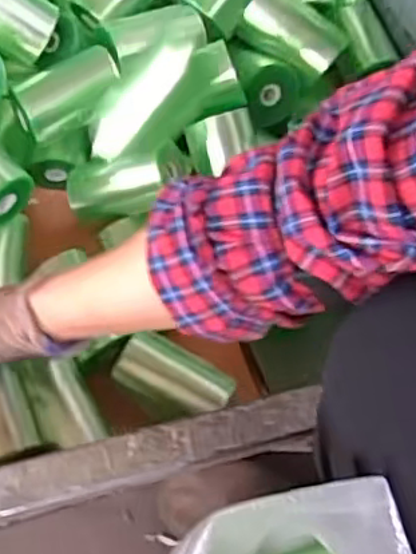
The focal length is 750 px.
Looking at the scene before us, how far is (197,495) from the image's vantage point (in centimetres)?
64.0

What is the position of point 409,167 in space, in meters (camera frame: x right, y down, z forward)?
(0.080, -0.045, 0.321)

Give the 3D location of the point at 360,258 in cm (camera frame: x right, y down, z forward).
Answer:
(6.5, -0.8, 34.0)

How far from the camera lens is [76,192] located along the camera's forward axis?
0.743 m

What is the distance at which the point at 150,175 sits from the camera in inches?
27.93

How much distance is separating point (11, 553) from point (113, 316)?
0.265 m

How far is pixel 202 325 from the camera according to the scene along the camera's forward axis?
43.3cm

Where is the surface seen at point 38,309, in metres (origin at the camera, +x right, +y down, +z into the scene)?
(-0.118, 0.023, 0.510)

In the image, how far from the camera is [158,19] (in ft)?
2.551

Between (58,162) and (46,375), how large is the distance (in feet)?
0.768

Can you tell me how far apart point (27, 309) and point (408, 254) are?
11.14 inches

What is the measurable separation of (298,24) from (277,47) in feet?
0.127

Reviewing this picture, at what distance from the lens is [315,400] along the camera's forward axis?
533mm

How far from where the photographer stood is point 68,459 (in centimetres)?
48.4

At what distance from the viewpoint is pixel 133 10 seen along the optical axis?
0.825m

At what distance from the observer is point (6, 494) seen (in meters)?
0.468

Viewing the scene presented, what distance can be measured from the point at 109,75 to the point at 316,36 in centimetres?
22.3
